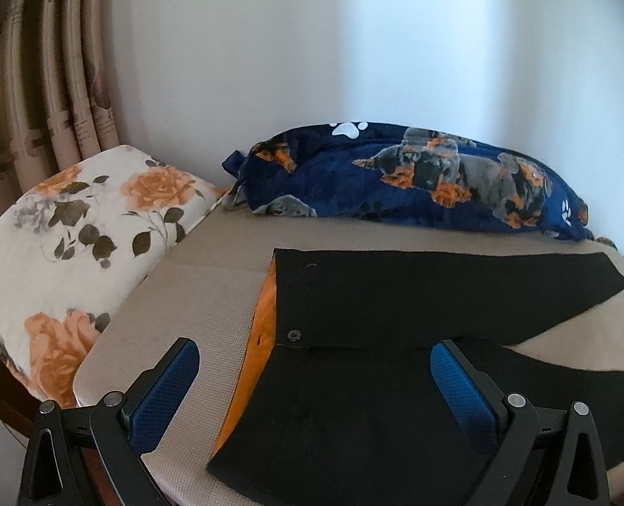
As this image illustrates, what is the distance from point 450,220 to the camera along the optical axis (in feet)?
1.48

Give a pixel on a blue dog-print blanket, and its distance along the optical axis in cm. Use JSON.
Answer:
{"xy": [411, 178], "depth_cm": 44.8}

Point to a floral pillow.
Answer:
(63,244)

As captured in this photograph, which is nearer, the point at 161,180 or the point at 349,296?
the point at 349,296

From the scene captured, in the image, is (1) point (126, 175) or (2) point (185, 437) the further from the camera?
(1) point (126, 175)

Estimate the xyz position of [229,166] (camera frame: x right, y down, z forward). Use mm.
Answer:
(-205, -215, 634)

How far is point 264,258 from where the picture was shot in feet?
1.40

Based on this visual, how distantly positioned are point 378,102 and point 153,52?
23.77 inches

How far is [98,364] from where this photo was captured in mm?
260

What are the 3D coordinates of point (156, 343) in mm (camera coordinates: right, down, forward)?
(-201, 115, 296)

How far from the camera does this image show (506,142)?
0.47 metres

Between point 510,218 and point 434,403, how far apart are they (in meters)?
0.40

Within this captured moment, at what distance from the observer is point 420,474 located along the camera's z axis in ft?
0.54

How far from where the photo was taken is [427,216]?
460mm

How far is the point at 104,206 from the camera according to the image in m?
0.40

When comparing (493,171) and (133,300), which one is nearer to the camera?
(133,300)

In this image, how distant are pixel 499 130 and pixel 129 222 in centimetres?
78.7

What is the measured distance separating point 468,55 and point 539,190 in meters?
0.31

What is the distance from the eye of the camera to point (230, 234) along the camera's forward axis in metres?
0.48
